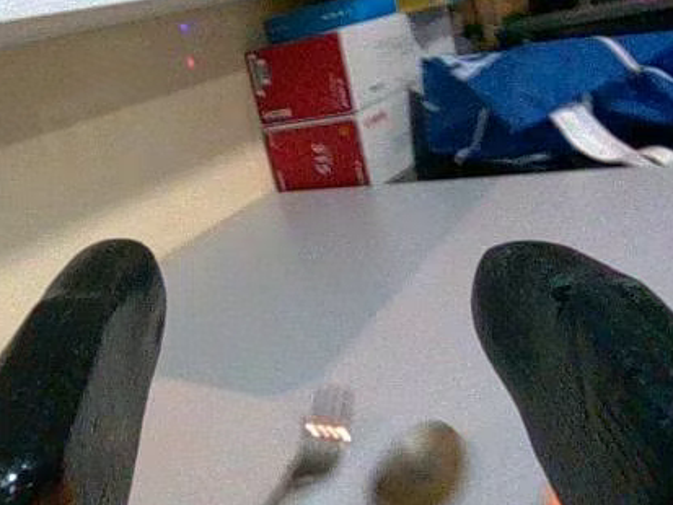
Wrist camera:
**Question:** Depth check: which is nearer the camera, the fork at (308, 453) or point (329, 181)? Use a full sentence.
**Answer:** Measured from the camera, the closer of the fork at (308, 453) and point (329, 181) is the fork at (308, 453).

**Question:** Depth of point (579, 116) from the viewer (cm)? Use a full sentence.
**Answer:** The estimated depth of point (579, 116) from the camera is 74.4 centimetres.

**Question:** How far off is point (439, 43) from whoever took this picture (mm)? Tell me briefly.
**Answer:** Looking through the camera, point (439, 43) is about 938 millimetres away.

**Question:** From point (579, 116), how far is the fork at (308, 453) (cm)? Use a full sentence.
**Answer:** The Euclidean distance from point (579, 116) to the fork at (308, 453) measures 56.0 centimetres.

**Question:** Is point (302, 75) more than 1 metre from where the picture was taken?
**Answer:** no

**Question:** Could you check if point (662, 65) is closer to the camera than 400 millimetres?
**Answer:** no

